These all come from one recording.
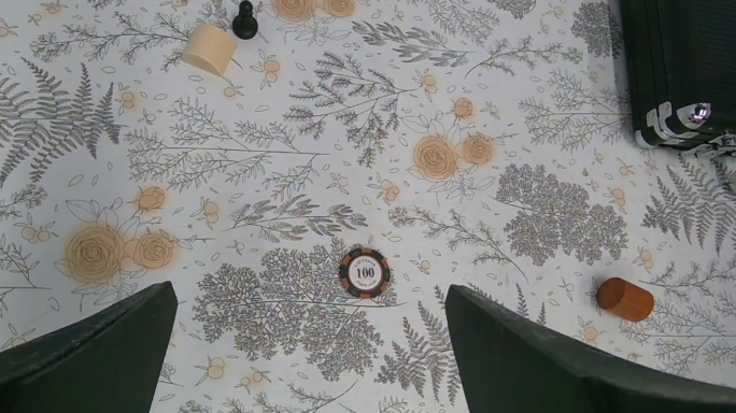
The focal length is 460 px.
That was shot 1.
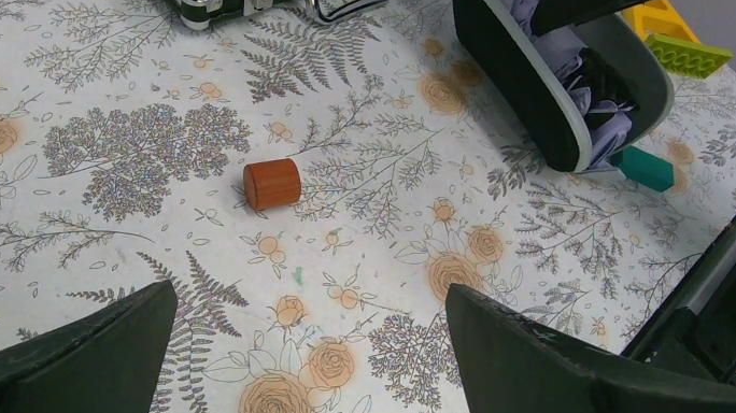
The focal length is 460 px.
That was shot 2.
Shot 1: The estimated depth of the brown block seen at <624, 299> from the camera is 36.8 cm.
